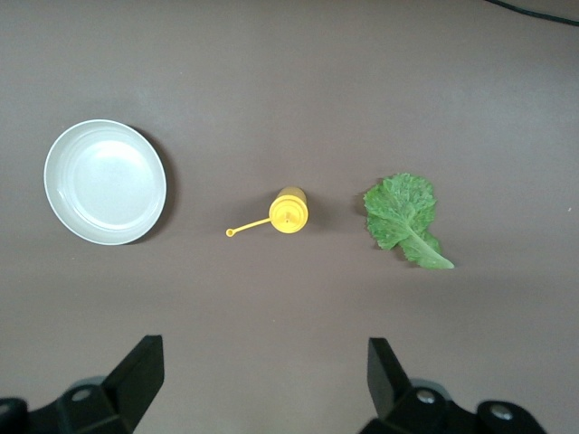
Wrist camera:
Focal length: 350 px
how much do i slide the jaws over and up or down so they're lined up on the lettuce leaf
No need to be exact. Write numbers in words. Right: nineteen centimetres, up: four centimetres.
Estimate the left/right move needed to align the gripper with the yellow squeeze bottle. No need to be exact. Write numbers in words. Right: one centimetre.
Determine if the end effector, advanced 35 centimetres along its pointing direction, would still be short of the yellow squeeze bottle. No.
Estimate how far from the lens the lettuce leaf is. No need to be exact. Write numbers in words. Fifty-five centimetres.
